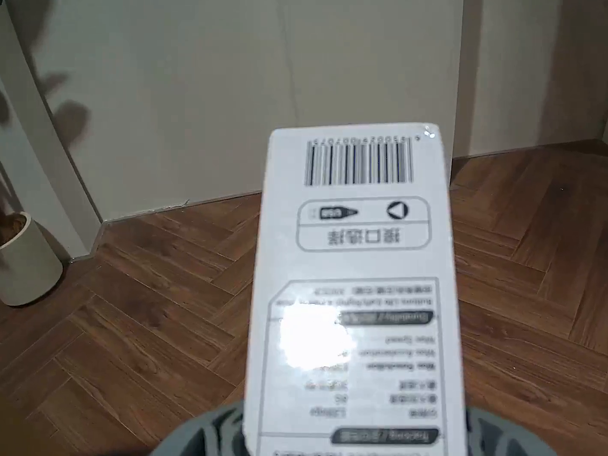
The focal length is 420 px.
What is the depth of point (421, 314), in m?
0.085
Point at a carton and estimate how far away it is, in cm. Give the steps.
Location: (351, 330)
Endpoints: (243, 419), (466, 414)
Size in the image = √((466 - 243)² + (419 - 414)²) = 223 px
Real size ≈ 4.4 cm
Distance = focal length × real size / size in the image = 420 × 4.4 / 223 = 8.3 cm
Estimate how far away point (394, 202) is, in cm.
9.4
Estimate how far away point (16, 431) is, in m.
0.325
